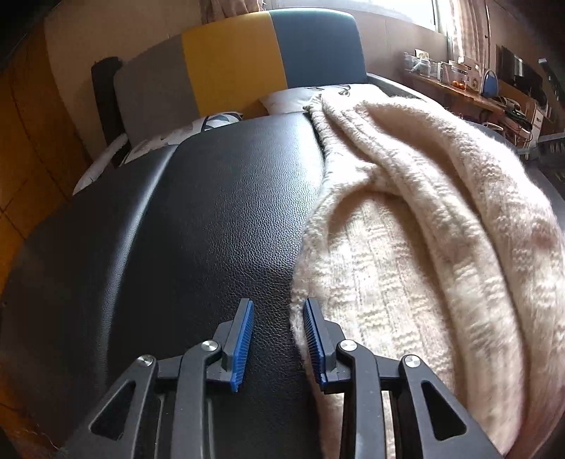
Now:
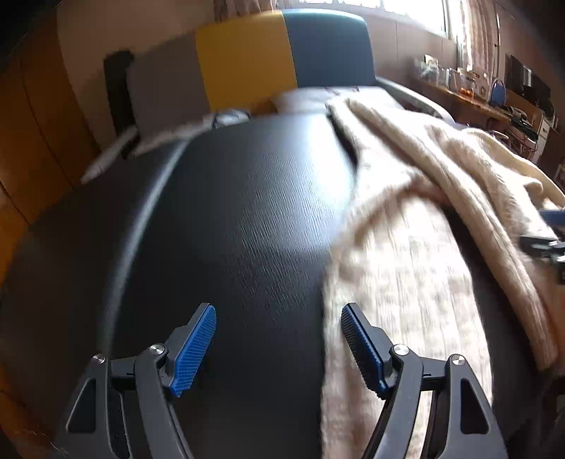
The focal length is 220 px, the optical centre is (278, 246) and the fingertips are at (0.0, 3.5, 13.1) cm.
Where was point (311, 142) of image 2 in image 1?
[298, 141]
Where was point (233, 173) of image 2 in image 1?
[218, 177]
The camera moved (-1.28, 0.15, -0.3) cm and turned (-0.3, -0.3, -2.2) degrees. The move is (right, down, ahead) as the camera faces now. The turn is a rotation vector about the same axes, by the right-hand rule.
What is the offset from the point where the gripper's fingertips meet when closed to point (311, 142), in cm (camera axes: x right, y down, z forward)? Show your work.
In image 1: (298, 141)
Lens distortion: small
Corrected for the turn = (298, 141) rotated by (0.3, 0.3, 2.2) degrees = (303, 140)
Parallax in x = 303 - 311 = -8 px, too small to triangulate
Depth ≈ 28.1 cm
Right of the camera ≈ 4.6 cm
Down from the camera ≈ -14.7 cm
From the fingertips = (right, down, depth) - fingertips = (4.6, -14.7, 28.1) - (0.0, 3.5, 13.1) = (4.6, -18.2, 15.0) cm
Would closing now pinch that exact spot? no
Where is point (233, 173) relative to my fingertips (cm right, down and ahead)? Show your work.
In image 1: (218, 177)
Lens distortion: too large to triangulate
Depth ≈ 27.3 cm
Right of the camera ≈ -5.9 cm
Down from the camera ≈ -9.6 cm
From the fingertips = (right, down, depth) - fingertips = (-5.9, -9.6, 27.3) - (0.0, 3.5, 13.1) = (-5.9, -13.1, 14.2) cm
Would closing now pinch that exact spot? no
